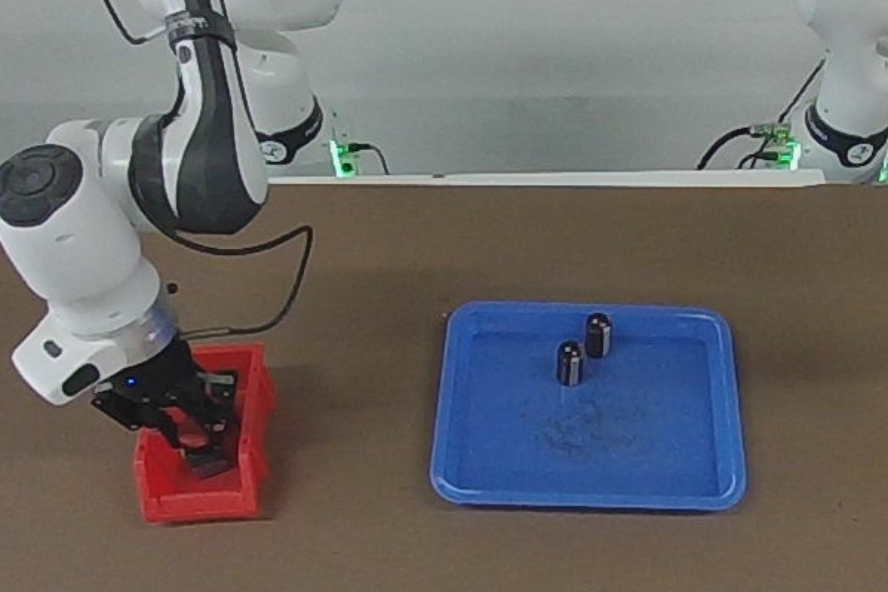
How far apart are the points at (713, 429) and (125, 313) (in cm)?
60.5
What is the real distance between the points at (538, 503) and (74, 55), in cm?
143.0
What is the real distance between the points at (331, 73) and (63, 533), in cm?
116.4
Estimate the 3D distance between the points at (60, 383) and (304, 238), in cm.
48.3
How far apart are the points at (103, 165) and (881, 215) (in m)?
0.931
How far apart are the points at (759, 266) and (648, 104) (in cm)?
87.5
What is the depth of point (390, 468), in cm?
99.0
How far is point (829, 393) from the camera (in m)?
1.052
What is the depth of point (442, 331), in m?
1.088
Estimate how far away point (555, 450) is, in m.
1.004
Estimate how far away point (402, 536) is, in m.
0.943
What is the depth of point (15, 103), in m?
1.840
